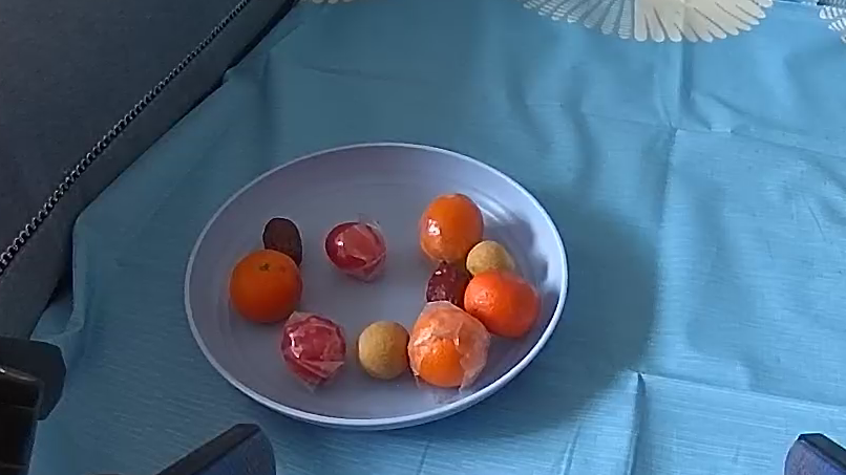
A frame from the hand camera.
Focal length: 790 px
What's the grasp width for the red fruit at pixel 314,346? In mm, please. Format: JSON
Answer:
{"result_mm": 34}
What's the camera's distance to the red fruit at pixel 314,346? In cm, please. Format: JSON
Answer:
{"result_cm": 35.6}
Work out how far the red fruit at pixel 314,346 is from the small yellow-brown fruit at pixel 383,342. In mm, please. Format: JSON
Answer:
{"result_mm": 33}
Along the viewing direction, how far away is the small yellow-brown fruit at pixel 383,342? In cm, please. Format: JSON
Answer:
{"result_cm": 36.5}
